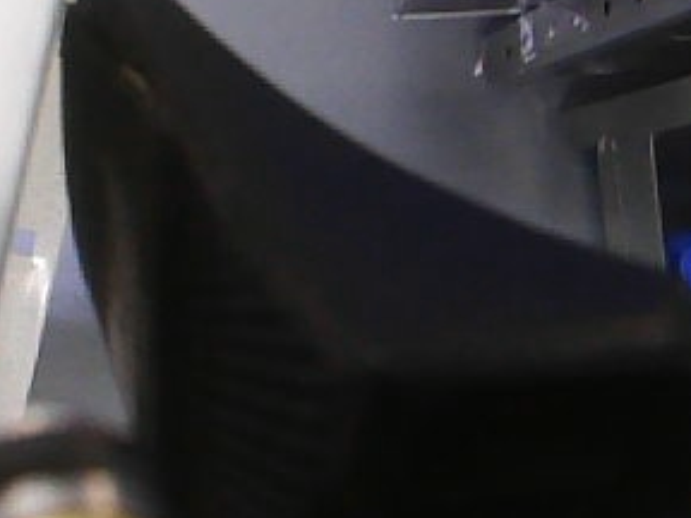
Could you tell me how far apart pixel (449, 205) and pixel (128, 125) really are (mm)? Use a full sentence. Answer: Measured point to point, pixel (449, 205) and pixel (128, 125) are 35 millimeters apart.
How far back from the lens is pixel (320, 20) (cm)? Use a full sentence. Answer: From the lens, pixel (320, 20) is about 109.9 centimeters away.
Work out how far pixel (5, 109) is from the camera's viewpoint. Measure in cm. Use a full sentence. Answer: Pixel (5, 109) has a depth from the camera of 9.9 centimeters.
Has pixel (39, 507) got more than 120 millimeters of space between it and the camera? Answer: No.
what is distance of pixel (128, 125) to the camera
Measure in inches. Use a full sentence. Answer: The camera is separated from pixel (128, 125) by 4.1 inches.
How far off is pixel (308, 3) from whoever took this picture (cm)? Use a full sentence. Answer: From the viewpoint of this photo, pixel (308, 3) is 109.8 centimeters away.
